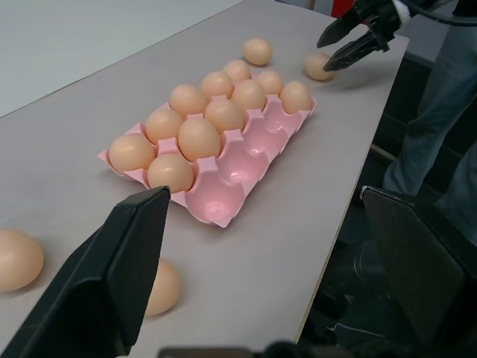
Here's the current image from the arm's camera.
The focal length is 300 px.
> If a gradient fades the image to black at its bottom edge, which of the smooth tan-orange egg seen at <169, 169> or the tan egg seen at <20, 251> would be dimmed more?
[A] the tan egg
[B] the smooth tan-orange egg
[A]
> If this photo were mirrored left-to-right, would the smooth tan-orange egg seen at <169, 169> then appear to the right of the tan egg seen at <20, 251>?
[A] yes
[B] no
[B]
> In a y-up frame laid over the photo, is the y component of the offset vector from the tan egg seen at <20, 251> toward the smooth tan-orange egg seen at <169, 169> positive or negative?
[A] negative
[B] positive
[B]
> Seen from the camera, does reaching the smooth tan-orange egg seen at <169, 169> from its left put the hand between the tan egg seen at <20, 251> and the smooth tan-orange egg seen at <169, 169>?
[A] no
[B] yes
[B]
